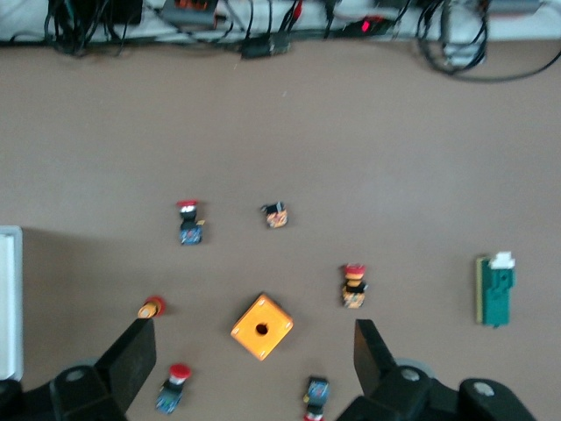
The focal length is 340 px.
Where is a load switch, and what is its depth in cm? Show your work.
Position in the image: (497, 289)
Edges: (495, 255), (495, 327)
Apparent size = 327 − 255 = 72 px
True size ≈ 13.3 cm
Depth = focal length × true size / apparent size = 340 × 13.3 / 72 = 62.8 cm
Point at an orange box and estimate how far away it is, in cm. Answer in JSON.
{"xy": [261, 327], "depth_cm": 57.6}
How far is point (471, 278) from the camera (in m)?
0.638
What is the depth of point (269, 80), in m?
0.635
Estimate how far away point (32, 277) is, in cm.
62.6
